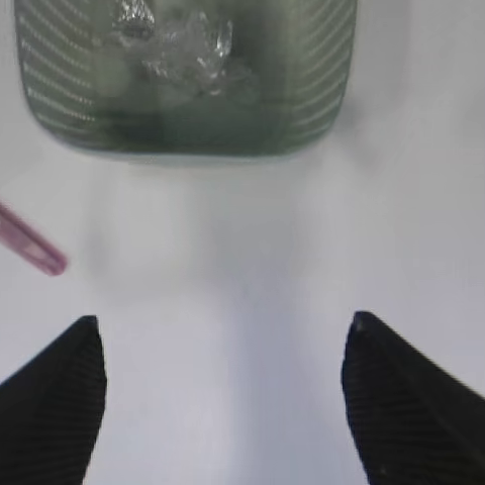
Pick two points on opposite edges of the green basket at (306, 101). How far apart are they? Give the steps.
Actual span ≈ 14.5 cm
Edge pixels: (21, 78), (348, 78)
Span in the image = 348 - 21 = 327 px
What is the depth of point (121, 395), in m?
0.308
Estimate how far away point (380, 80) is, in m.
0.314
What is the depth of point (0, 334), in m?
0.308
